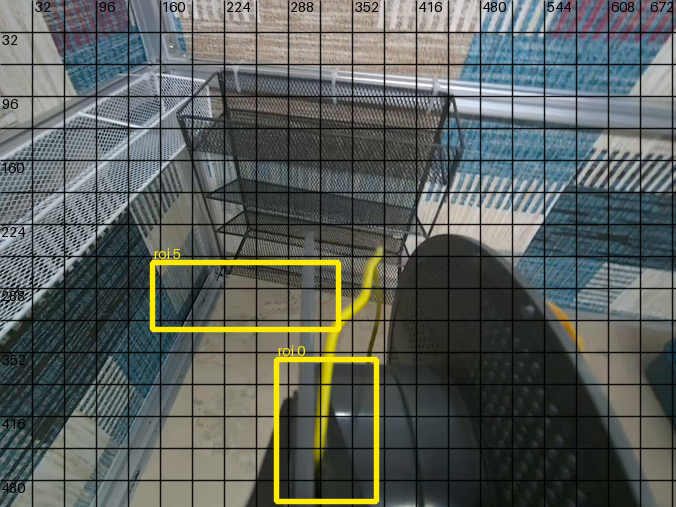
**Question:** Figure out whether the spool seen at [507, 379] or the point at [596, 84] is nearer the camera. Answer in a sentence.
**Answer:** When the point at [596, 84] and the spool seen at [507, 379] are compared by distance to the camera, the closer is the spool seen at [507, 379].

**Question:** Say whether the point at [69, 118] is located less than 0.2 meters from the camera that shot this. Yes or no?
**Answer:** no

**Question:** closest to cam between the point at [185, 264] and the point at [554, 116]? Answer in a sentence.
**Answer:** From the camera's viewpoint, the closer of the point at [185, 264] and the point at [554, 116] is the point at [554, 116].

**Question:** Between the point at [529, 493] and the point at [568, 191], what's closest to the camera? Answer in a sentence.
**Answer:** Comparing how far the point at [529, 493] and the point at [568, 191] are from the camera, the nearer is the point at [529, 493].

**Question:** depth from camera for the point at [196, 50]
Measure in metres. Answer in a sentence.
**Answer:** The z-distance from the camera to the point at [196, 50] is 0.431 meters.

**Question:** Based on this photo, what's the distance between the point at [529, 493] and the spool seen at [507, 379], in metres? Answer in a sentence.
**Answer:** The actual distance between the point at [529, 493] and the spool seen at [507, 379] is close to 0.027 meters.

